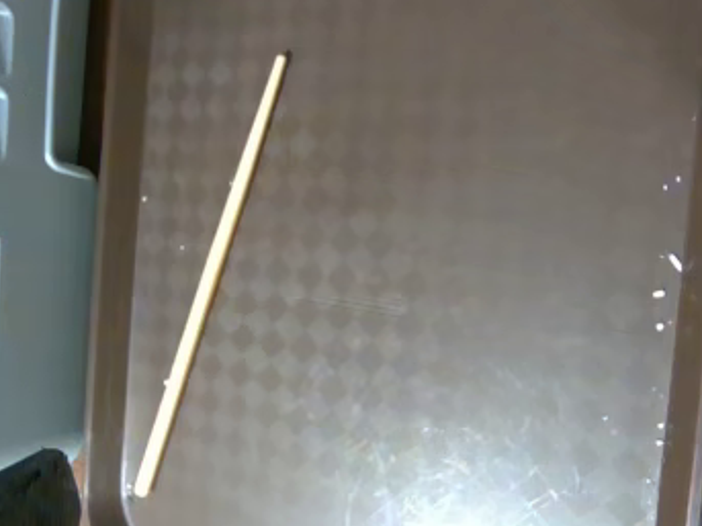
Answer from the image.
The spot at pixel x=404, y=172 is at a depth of 29.6 centimetres.
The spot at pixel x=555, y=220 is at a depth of 26.4 centimetres.
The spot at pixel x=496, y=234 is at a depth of 27.6 centimetres.
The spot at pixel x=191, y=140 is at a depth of 35.0 centimetres.
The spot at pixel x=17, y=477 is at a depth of 8.4 centimetres.
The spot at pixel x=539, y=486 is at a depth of 26.7 centimetres.
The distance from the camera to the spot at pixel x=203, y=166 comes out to 34.6 centimetres.
